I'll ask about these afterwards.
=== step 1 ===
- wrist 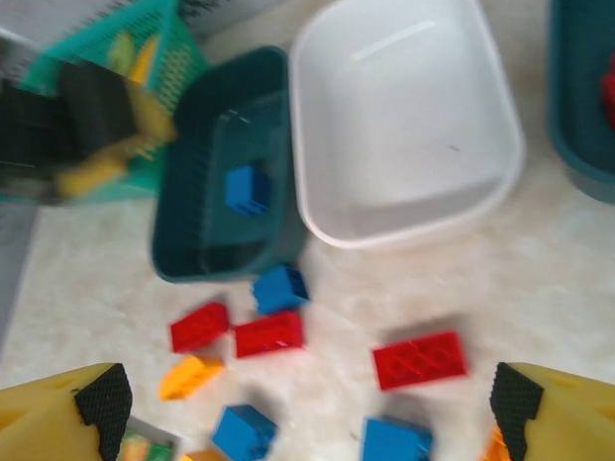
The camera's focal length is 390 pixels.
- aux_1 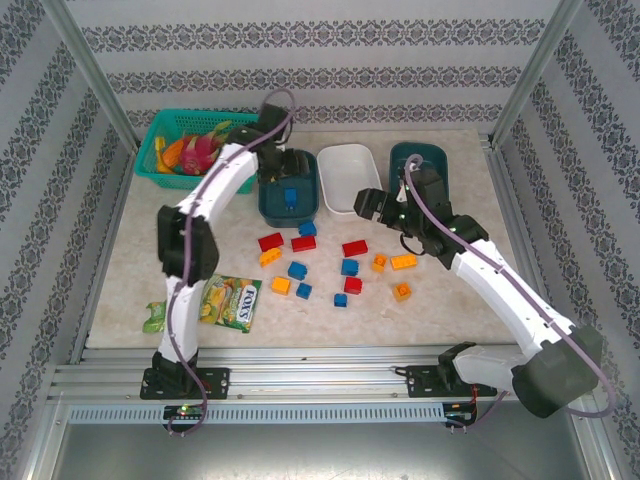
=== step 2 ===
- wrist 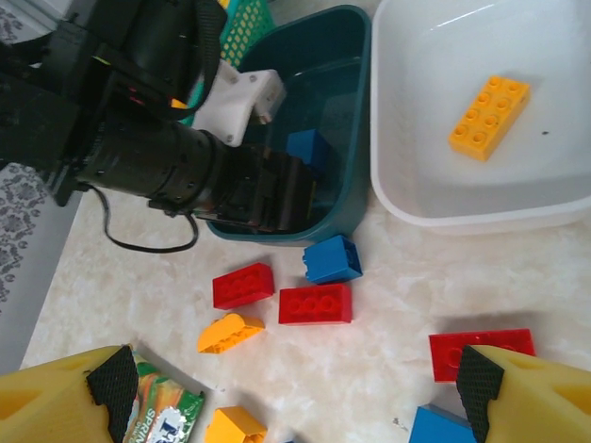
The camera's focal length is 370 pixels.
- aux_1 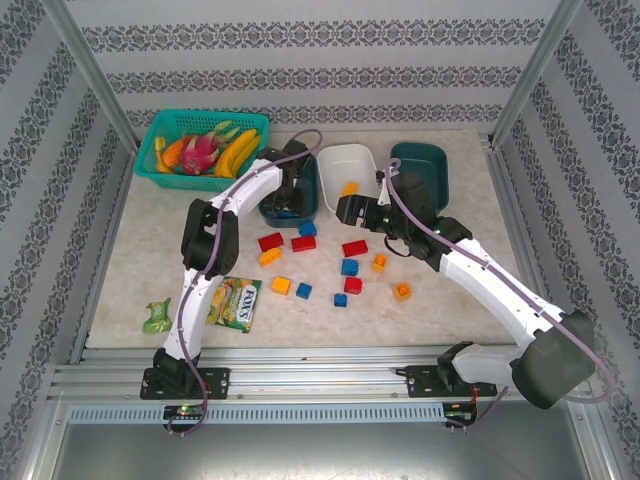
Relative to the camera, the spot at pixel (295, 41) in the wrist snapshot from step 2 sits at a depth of 41 centimeters.
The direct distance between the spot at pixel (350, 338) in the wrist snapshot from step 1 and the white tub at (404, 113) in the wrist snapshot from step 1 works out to 21 centimeters.
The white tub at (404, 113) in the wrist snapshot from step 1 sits 36 centimeters from the camera.
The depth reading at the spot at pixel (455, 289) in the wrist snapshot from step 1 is 30 centimeters.
